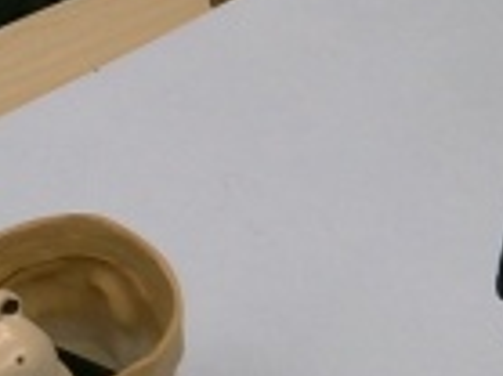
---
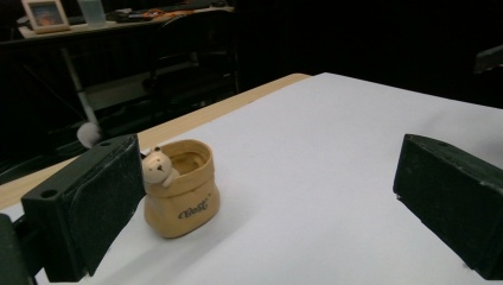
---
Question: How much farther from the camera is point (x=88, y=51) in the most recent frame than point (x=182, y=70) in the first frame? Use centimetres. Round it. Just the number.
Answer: 117

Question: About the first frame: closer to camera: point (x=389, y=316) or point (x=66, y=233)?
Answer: point (x=66, y=233)

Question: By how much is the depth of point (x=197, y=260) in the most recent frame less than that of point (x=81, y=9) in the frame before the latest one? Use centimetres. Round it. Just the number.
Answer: 27

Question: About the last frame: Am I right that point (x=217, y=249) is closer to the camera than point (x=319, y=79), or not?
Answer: Yes

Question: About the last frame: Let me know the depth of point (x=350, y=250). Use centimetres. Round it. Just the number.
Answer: 25

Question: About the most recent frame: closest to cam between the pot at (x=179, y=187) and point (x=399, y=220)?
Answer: pot at (x=179, y=187)

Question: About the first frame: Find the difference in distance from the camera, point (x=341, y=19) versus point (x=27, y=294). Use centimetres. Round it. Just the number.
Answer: 24

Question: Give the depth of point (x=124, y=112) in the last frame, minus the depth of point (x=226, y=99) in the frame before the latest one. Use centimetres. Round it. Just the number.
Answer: 162

